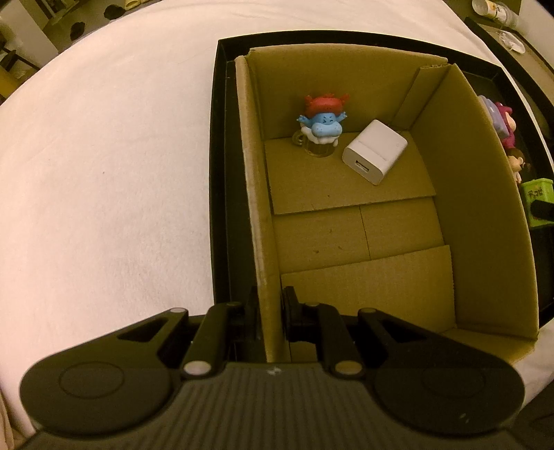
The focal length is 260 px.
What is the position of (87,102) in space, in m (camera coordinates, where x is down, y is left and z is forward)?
(-0.174, 0.247, 0.263)

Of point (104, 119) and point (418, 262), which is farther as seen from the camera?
point (104, 119)

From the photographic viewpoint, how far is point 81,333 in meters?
0.192

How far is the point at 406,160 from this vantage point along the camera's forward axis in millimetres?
201

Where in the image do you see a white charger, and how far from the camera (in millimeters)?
(376, 156), 179 millimeters

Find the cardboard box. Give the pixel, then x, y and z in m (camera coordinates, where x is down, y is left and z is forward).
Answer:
(478,215), at (-0.010, -0.161, 0.146)

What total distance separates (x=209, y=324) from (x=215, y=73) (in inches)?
9.22

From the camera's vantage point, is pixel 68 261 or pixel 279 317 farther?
pixel 68 261

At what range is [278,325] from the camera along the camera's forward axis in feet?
0.335

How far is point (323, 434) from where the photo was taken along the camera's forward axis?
0.114 feet

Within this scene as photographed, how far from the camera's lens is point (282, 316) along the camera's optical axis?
107mm

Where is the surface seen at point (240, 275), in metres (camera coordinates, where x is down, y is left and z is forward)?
(0.035, 0.019, 0.189)

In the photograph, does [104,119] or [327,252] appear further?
[104,119]

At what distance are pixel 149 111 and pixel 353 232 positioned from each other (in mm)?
243

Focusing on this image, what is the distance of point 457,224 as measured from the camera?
6.68 inches

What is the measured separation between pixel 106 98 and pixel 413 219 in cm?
37.6

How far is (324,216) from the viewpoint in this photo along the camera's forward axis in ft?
0.645

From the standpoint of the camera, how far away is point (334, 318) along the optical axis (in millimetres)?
84

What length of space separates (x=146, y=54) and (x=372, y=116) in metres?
0.311
